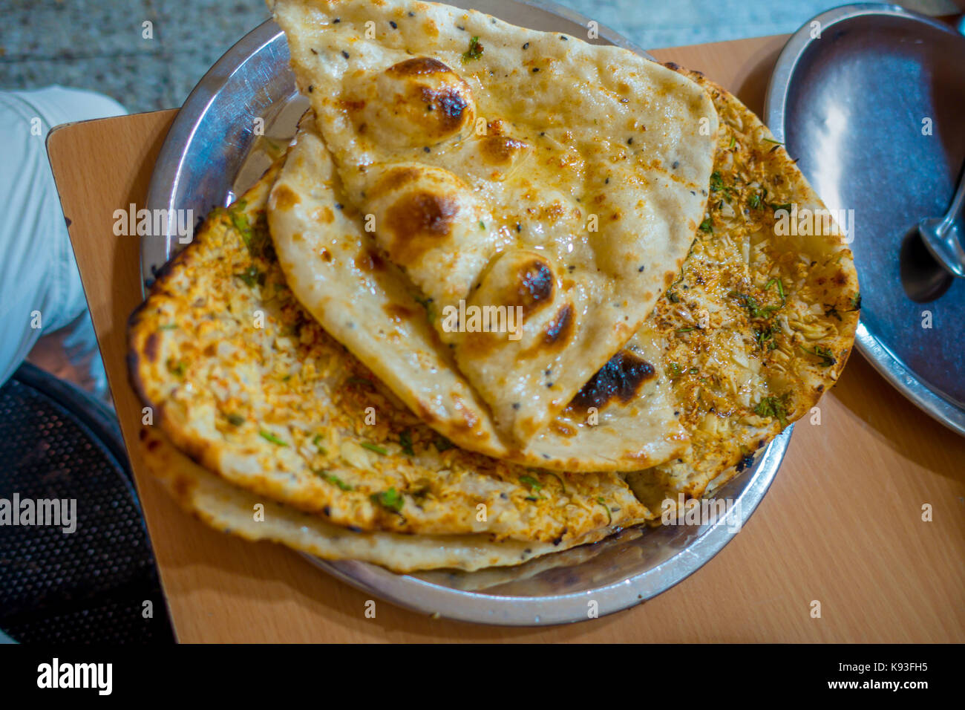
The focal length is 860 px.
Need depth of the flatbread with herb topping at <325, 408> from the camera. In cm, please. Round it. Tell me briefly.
Close to 34 centimeters.
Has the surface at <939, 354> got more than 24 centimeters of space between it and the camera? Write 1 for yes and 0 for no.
1
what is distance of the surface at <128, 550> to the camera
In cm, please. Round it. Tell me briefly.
49 centimeters, roughly.
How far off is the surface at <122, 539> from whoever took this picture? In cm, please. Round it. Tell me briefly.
49 centimeters from the camera.
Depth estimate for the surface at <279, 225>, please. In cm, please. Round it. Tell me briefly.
Somewhere near 34 centimeters.
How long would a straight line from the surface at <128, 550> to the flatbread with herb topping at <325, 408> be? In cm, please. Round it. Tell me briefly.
Just about 22 centimeters.
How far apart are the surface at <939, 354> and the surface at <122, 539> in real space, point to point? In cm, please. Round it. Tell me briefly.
Best guess: 48 centimeters.
